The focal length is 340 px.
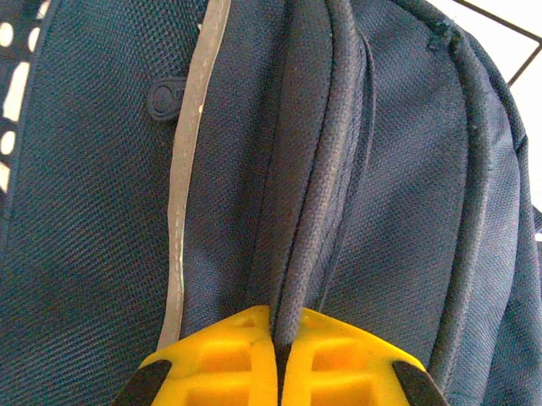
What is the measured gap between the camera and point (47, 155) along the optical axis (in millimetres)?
140

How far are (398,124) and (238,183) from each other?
0.056 m

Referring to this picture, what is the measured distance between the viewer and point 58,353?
0.136 meters

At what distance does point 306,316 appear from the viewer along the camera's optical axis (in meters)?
0.085

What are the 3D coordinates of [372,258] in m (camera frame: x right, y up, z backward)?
(0.032, -0.017, -0.104)

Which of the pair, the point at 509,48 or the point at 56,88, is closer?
the point at 56,88

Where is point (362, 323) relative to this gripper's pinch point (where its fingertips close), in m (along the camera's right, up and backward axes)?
(0.026, -0.001, -0.006)

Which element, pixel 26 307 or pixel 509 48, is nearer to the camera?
pixel 26 307

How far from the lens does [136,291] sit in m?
0.126

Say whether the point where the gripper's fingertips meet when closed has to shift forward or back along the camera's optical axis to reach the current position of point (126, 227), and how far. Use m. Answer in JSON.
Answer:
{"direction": "forward", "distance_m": 0.036}

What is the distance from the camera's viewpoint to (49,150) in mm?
140

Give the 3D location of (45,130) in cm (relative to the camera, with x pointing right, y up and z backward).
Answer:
(-9.5, 3.2, -14.1)

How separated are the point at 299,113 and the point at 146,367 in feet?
0.217

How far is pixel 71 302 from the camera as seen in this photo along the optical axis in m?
0.137

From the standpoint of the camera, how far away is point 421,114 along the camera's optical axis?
0.363ft

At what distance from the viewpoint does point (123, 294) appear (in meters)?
0.128

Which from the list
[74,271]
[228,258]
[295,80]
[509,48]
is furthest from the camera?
[509,48]

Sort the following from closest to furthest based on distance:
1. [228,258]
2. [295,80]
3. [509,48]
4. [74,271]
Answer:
[295,80]
[228,258]
[74,271]
[509,48]

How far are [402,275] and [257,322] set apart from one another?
0.048 m

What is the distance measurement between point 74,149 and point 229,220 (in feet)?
0.258

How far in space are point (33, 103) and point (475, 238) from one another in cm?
17.7

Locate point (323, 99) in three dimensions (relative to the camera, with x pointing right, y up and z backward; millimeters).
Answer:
(13, 26, -81)

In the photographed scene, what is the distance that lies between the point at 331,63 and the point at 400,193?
0.158 feet

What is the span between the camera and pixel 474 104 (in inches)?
4.35

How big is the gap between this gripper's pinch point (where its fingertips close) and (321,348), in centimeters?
2.5

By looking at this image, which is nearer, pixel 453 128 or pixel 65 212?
pixel 453 128

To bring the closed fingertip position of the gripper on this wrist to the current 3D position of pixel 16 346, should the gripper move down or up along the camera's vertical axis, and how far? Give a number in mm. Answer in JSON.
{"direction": "down", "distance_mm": 25}
